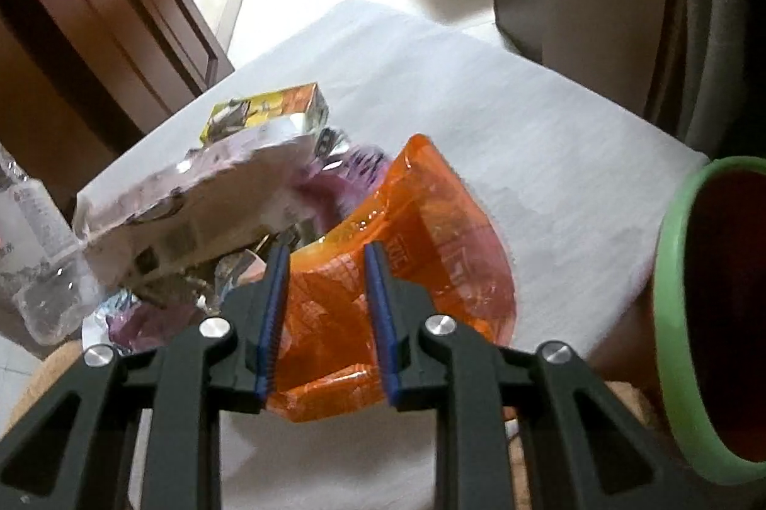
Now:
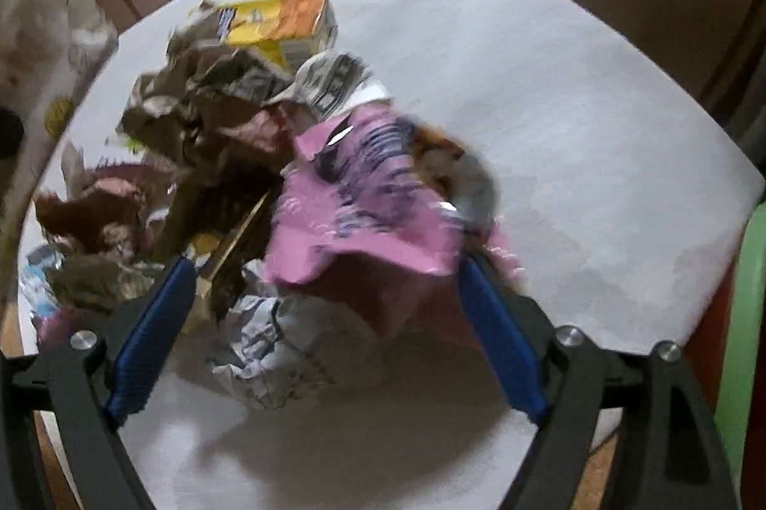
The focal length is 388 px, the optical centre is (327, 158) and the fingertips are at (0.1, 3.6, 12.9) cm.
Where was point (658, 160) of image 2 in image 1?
[597, 161]
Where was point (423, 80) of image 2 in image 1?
[399, 133]
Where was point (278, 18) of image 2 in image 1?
[281, 106]
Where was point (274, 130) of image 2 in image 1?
[279, 188]
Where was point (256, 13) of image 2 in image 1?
[264, 104]
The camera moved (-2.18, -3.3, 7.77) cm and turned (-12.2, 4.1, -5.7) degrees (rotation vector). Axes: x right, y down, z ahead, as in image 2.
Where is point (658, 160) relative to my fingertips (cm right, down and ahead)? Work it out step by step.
In image 1: (597, 161)
Lens distortion: too large to triangulate
Depth ≈ 18.1 cm
Right of the camera ≈ 21.3 cm
Down from the camera ≈ 0.2 cm
From the fingertips = (right, down, depth) - fingertips = (21.3, 0.2, 18.1) - (0.1, 3.6, 12.9) = (21.2, -3.4, 5.2) cm
Between the fingers? no
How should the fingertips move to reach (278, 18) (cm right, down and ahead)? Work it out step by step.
In image 1: (281, 106)
Lens distortion: too large to triangulate
Depth ≈ 27.3 cm
Right of the camera ≈ -3.7 cm
Down from the camera ≈ -10.4 cm
From the fingertips = (right, down, depth) - fingertips = (-3.7, -10.4, 27.3) - (0.1, 3.6, 12.9) = (-3.8, -14.0, 14.4) cm
Between the fingers? no
